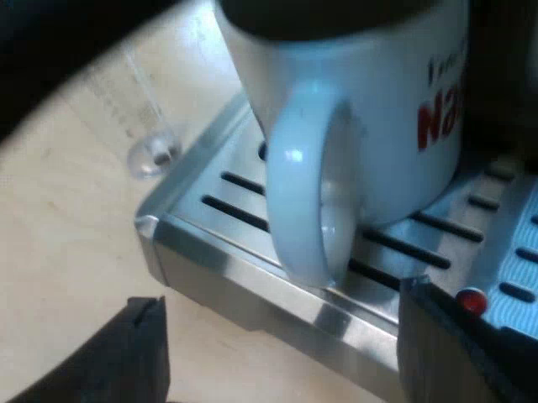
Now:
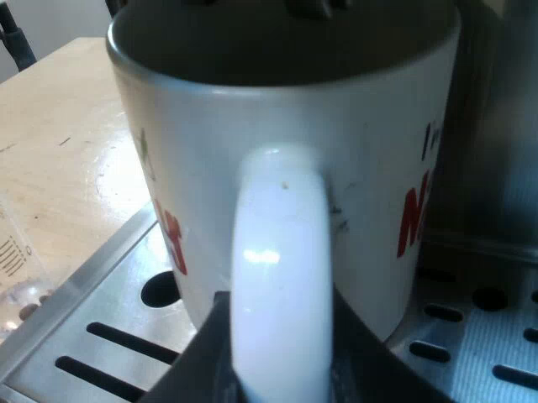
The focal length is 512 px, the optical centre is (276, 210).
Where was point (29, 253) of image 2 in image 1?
[160, 114]
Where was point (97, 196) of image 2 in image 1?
[201, 59]
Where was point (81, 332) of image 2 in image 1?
[217, 179]
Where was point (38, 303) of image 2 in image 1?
[167, 152]
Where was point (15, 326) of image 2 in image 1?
[149, 169]
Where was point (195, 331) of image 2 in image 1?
[302, 182]
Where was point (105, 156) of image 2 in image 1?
[204, 19]
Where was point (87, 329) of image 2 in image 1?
[222, 177]
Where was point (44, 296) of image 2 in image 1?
[172, 147]
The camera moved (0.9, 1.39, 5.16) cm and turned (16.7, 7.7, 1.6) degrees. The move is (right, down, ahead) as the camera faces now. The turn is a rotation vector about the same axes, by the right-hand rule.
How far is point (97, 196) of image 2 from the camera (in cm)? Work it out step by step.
Same point in image 1: (201, 59)
Lens distortion: small
Corrected for the turn = (201, 59) rotated by (-16.7, -7.7, -1.6) degrees = (131, 214)
Parallax in x = 131 - 97 = 34 px
Pixels from centre = 131 - 276 = -145 px
Depth = (focal length * move right - pixels from centre * move ahead) / parallax = (512 * 0.9 - (-145) * 5.16) / 34 = (460.8 - (-748.2)) / 34 = 1209 / 34 = 35.6 cm
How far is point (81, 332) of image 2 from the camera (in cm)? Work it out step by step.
Same point in image 1: (217, 179)
Lens distortion: small
Corrected for the turn = (217, 179) rotated by (-16.7, -7.7, -1.6) degrees = (144, 335)
Parallax in x = 144 - 81 = 63 px
Pixels from centre = 144 - 276 = -132 px
Depth = (focal length * move right - pixels from centre * move ahead) / parallax = (512 * 0.9 - (-132) * 5.16) / 63 = (460.8 - (-681.12)) / 63 = 1141.92 / 63 = 18.1 cm
